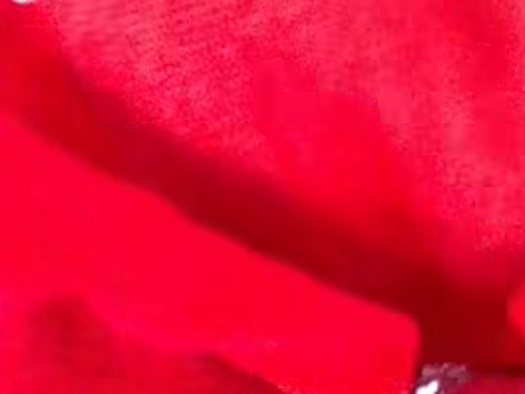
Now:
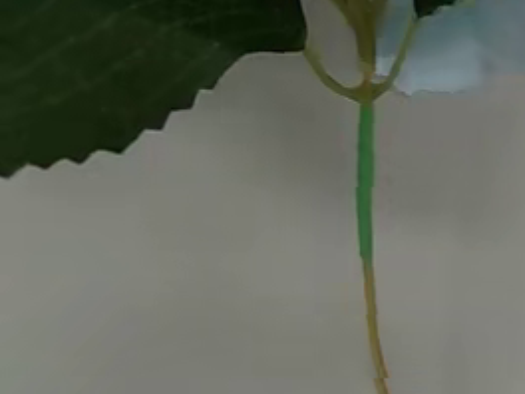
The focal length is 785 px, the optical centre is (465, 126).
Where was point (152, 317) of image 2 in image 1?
out of view
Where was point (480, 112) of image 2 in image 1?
out of view
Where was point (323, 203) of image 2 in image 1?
out of view
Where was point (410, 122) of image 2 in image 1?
out of view
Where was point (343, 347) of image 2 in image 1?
out of view
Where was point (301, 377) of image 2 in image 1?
out of view
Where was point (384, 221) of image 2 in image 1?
out of view
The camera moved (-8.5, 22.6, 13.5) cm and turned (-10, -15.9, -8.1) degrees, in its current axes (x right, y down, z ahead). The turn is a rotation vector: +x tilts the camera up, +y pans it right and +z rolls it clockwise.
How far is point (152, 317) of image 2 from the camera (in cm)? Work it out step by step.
Same point in image 1: out of view, so can't triangulate
Depth by eye ≈ 27.6 cm
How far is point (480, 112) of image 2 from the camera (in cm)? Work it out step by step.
Same point in image 1: out of view, so can't triangulate
Depth by eye ≈ 22.4 cm
